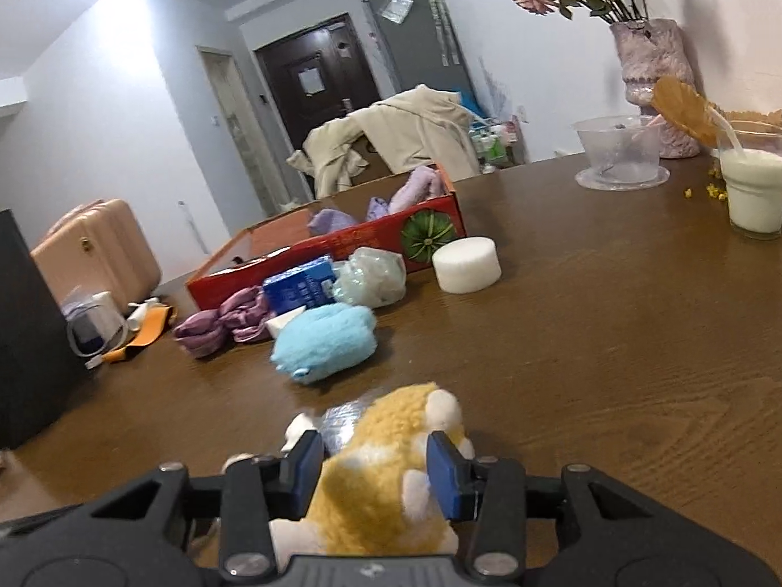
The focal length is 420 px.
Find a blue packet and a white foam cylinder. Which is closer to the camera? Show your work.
Blue packet: at (299, 286), depth ≈ 41.1 cm
White foam cylinder: at (467, 264), depth ≈ 35.8 cm
Depths: 35.8 < 41.1
Closer: white foam cylinder
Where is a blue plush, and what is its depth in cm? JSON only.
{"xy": [325, 343], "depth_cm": 32.1}
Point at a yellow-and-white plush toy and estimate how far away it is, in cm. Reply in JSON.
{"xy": [379, 482], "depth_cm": 13.6}
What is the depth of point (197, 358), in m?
0.458
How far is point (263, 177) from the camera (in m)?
3.933
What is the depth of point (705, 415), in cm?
17.2
